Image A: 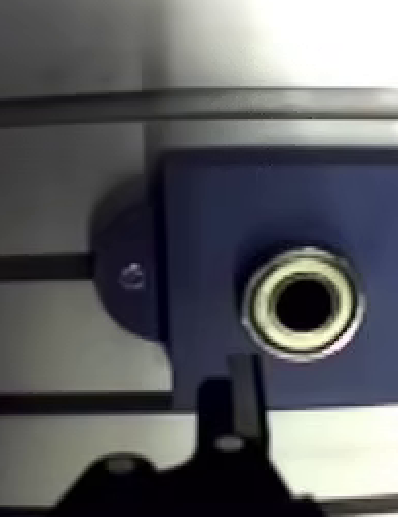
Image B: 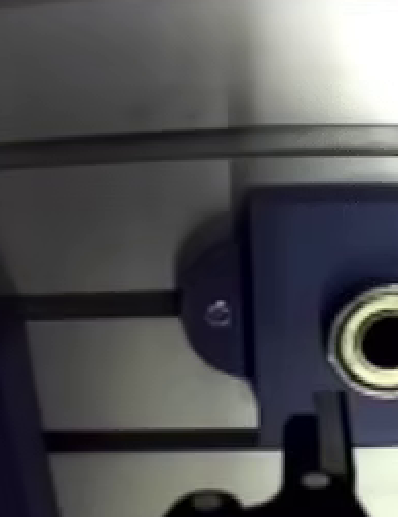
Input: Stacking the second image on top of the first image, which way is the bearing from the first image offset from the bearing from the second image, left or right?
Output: left
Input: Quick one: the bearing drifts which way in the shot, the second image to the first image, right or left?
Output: left
